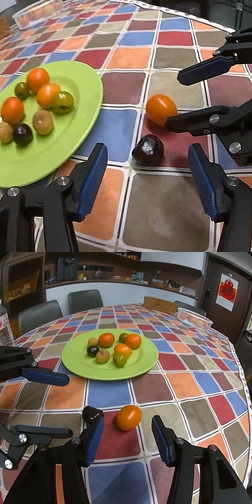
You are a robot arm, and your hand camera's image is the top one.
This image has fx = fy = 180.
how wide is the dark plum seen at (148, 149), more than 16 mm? yes
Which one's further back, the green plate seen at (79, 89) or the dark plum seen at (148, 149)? the green plate
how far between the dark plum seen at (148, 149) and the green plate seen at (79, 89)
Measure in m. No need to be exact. 0.14 m
